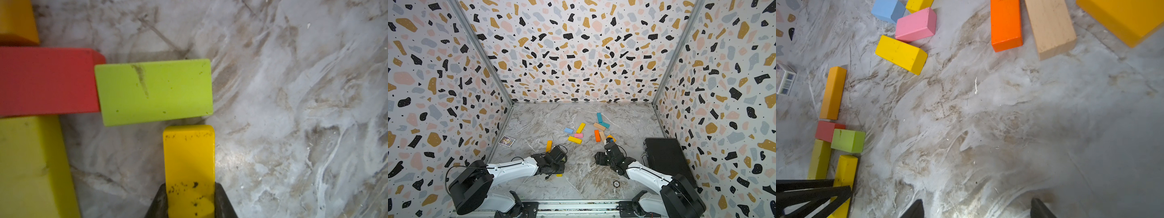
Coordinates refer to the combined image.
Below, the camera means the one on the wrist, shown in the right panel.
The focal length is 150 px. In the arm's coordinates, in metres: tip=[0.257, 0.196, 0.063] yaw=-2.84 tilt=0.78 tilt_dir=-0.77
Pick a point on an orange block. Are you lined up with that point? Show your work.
Orange block: pixel (833, 92)
Spot straight below the gripper: (1001, 190)
Offset right in the picture ~ -0.298 m
Offset up in the picture ~ 0.127 m
Picture right, in the arm's axes = (cos(yaw), sin(yaw)) = (cos(-2.84), sin(-2.84)) = (-0.955, -0.297)
Picture up, in the arm's axes = (-sin(yaw), cos(yaw)) = (0.297, -0.955)
Move = offset right * picture right + offset up * picture up = -0.298 * (-0.955, -0.297) + 0.127 * (0.297, -0.955) = (0.322, -0.033) m
Goal = tip + move = (0.257, 0.196) + (0.322, -0.033) = (0.579, 0.163) m
Distance to move = sqrt(0.322**2 + (-0.033)**2) = 0.324 m
Lined up (within 0.02 m)? 0.324 >= 0.02, so no
